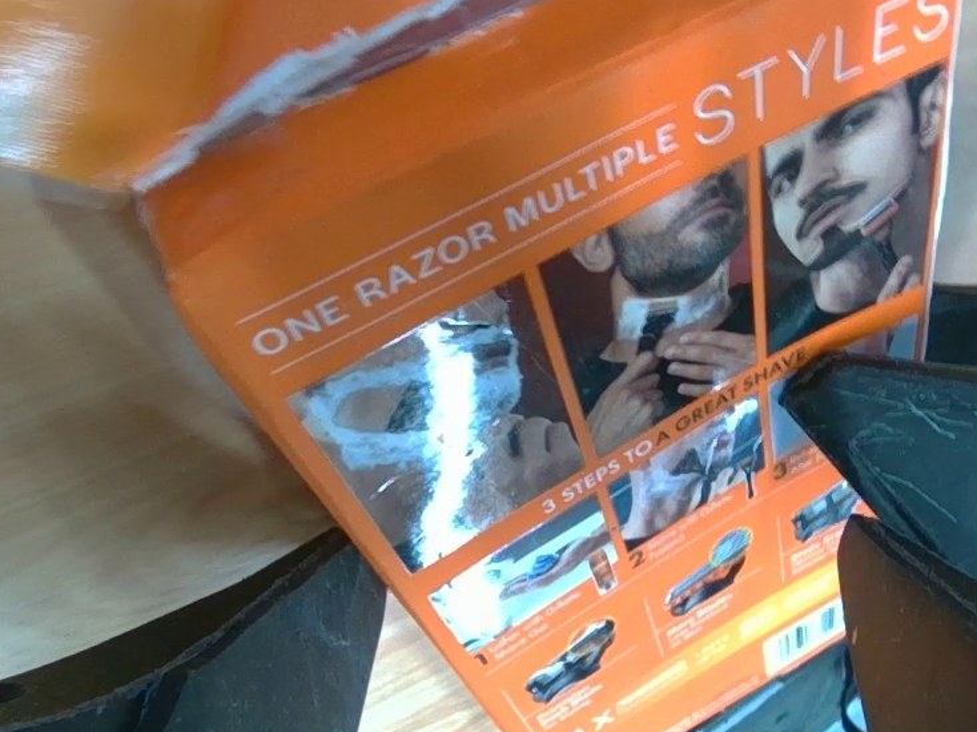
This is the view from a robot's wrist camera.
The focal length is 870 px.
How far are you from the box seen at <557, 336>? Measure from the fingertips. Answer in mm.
49 mm

